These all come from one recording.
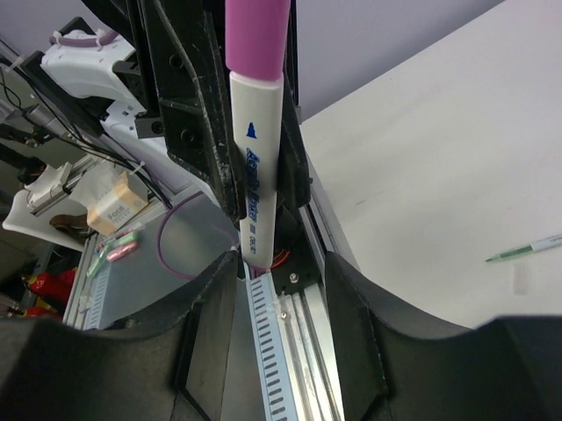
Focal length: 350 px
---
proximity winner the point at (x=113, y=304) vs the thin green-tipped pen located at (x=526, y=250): the thin green-tipped pen located at (x=526, y=250)
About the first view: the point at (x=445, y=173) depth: 0.48m
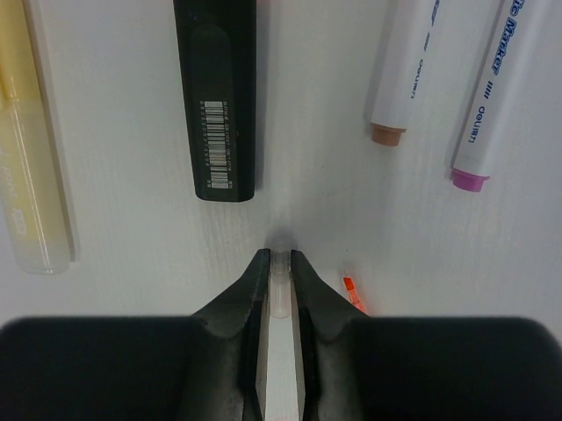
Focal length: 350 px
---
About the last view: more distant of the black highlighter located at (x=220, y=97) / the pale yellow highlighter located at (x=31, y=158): the pale yellow highlighter
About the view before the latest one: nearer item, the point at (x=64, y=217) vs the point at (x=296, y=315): the point at (x=296, y=315)
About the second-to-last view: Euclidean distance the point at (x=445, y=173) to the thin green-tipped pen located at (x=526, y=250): 0.15m
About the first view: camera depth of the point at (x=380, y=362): 0.06m
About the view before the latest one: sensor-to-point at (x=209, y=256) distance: 0.62m
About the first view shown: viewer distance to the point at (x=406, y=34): 0.67m
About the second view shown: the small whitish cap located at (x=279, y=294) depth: 0.16m
